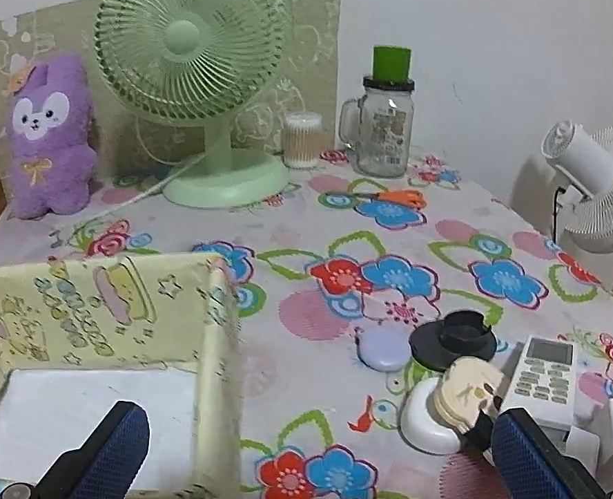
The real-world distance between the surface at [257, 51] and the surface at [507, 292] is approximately 33.8 cm.
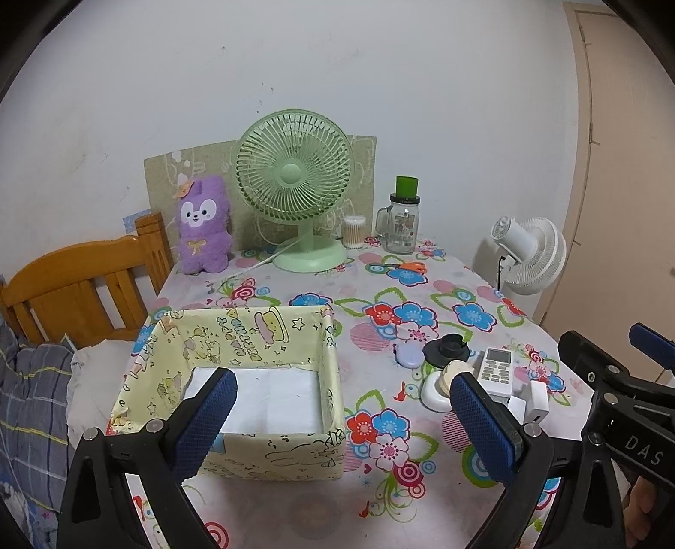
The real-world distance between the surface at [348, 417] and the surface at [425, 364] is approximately 13.1 cm.
